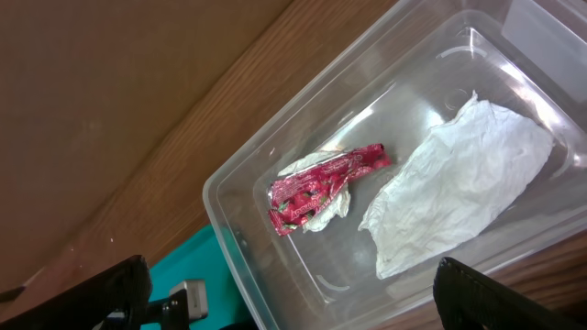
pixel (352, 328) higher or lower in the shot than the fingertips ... lower
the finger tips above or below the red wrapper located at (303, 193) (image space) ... below
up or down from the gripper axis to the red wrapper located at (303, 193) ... down
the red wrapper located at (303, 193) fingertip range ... 22.3 cm
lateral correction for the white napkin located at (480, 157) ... right
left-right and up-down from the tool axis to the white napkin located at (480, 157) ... 16.8 cm right and 3.3 cm down
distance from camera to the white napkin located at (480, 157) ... 26.3 cm
